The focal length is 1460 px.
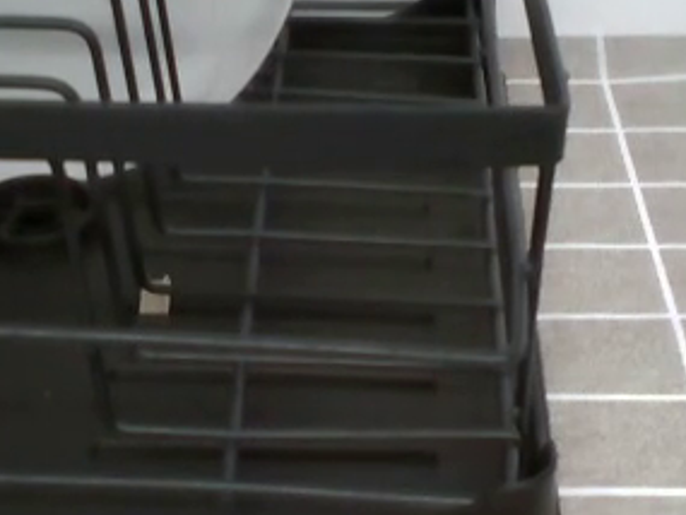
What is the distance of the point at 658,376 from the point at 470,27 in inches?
8.24

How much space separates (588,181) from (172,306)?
173 mm

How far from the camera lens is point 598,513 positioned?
37.7 centimetres

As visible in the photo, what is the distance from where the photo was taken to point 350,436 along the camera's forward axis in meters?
0.381

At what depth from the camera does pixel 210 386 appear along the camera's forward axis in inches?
15.75

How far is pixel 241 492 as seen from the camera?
360 mm

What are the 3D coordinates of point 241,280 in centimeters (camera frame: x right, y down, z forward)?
(-3.1, 0.7, 44.9)

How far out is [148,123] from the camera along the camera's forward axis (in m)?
0.308

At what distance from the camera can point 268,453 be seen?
380mm

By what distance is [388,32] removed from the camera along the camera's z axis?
595mm

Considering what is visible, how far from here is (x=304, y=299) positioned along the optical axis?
44.2 cm

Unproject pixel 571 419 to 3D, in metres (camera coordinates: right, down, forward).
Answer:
(0.065, 0.046, 0.409)

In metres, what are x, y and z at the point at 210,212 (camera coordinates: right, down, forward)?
(-0.043, -0.014, 0.482)

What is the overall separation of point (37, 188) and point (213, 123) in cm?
19.1

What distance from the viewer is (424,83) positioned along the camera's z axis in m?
0.558
